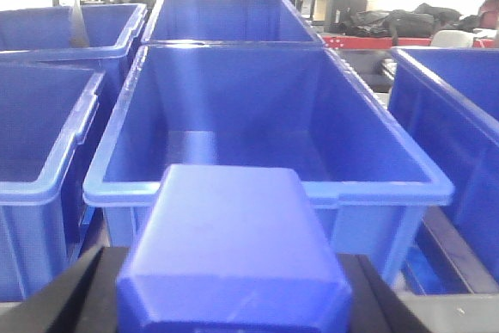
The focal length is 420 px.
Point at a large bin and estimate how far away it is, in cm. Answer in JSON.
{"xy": [287, 107], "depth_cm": 80.9}
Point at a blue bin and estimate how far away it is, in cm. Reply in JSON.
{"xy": [23, 116], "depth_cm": 68.6}
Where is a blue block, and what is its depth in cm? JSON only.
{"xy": [235, 292], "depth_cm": 7.3}
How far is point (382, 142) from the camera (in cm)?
49.4
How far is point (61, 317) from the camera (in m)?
0.08
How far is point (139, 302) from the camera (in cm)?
7.1
